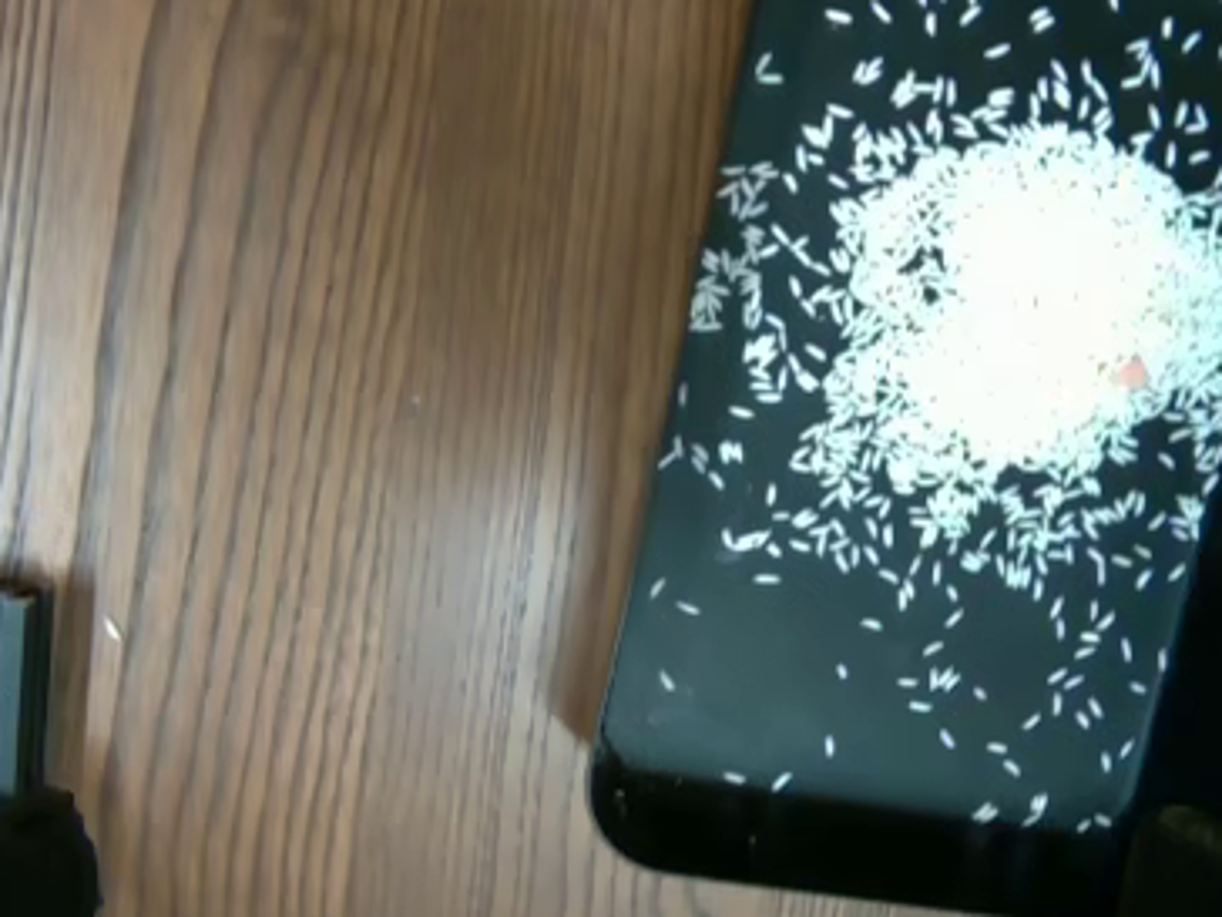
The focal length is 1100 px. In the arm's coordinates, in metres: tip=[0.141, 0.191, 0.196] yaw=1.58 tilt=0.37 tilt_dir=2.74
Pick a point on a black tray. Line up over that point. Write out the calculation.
Black tray: at (804, 777)
Going straight down, the gripper lands at: (493, 494)
Gap right in the image ≈ 0.089 m
Gap up in the image ≈ -0.084 m
Image right, in the arm's axes = (cos(yaw), sin(yaw)) = (cos(1.58), sin(1.58)) = (-0.009, 1.000)
Image up, in the arm's axes = (-sin(yaw), cos(yaw)) = (-1.000, -0.009)
Move = gap right × image right + gap up × image up = 0.089 × (-0.009, 1.000) + (-0.084) × (-1.000, -0.009) = (0.083, 0.090) m
Goal = tip + move = (0.141, 0.191) + (0.083, 0.090) = (0.224, 0.281) m
Length of the move = √(0.083² + 0.090²) = 0.122 m
Lined up to begin with (within 0.02 m)? 0.122 ≥ 0.02, so no
